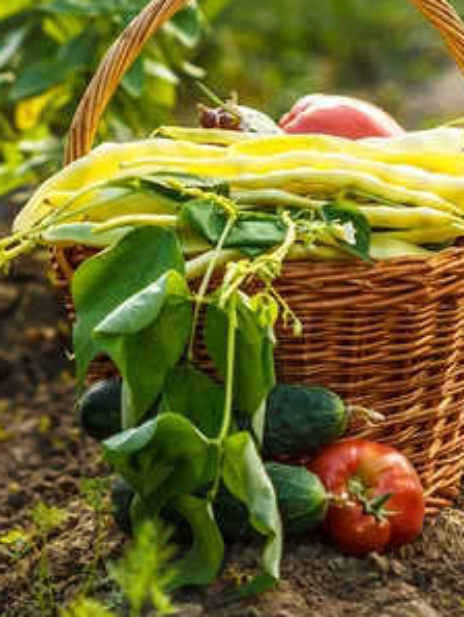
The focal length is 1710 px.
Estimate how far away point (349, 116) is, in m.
2.445
